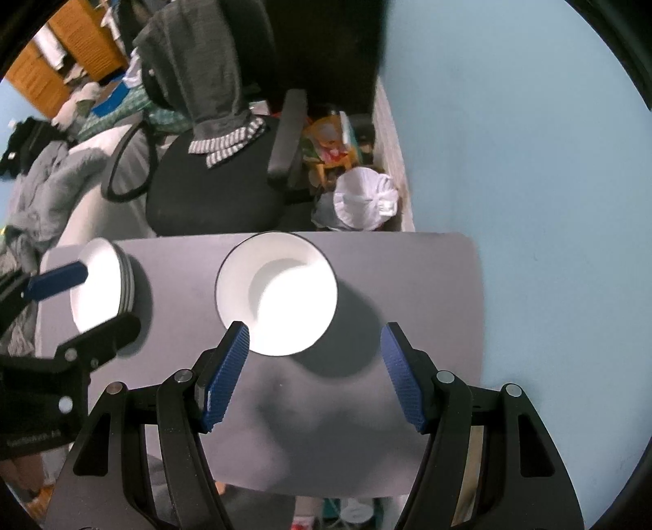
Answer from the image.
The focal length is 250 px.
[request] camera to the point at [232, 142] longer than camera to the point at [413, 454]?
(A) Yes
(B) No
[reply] (A)
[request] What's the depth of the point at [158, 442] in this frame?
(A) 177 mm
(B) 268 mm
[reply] (B)
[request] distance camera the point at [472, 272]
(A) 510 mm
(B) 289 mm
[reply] (B)
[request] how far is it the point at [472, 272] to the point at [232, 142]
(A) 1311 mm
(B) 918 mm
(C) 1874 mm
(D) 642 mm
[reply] (D)
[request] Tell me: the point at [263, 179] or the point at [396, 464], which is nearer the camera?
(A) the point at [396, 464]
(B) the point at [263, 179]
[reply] (A)
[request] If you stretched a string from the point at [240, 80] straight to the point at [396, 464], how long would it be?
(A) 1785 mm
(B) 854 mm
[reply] (B)
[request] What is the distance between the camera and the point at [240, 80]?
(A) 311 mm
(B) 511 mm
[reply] (B)
